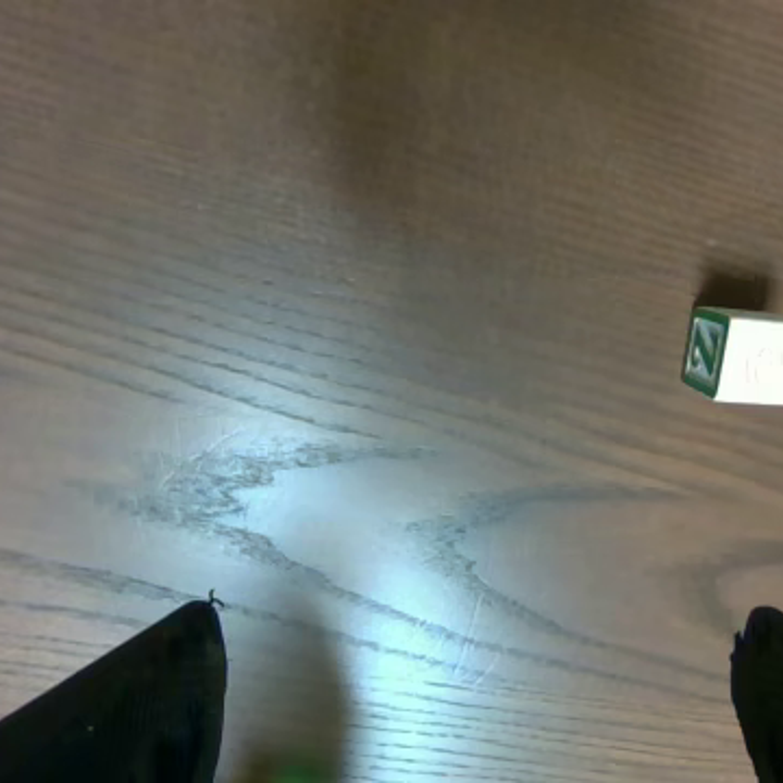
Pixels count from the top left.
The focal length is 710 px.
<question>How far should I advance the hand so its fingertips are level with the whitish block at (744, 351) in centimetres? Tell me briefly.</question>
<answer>Roughly 15.1 cm ahead of the tips.</answer>
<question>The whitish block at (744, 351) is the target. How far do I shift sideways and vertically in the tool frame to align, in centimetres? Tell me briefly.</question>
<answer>Move the gripper 9.0 cm right and 2.1 cm down.</answer>
